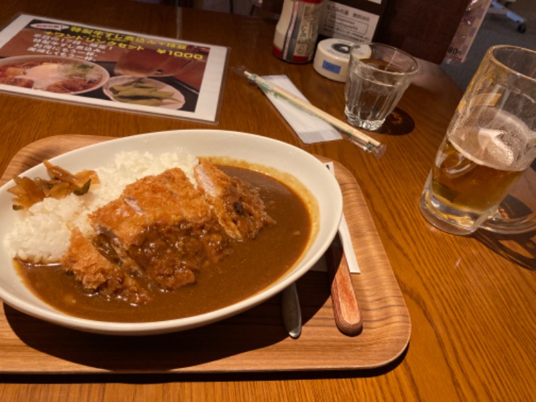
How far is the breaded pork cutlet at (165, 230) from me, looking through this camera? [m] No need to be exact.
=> 0.42
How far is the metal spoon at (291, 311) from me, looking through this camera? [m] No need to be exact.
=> 0.41
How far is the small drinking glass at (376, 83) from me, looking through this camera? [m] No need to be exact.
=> 0.61
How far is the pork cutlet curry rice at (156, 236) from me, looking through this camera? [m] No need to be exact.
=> 0.41
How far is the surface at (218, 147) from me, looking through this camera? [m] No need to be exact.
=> 0.50
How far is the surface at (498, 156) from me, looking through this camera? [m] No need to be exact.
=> 0.48
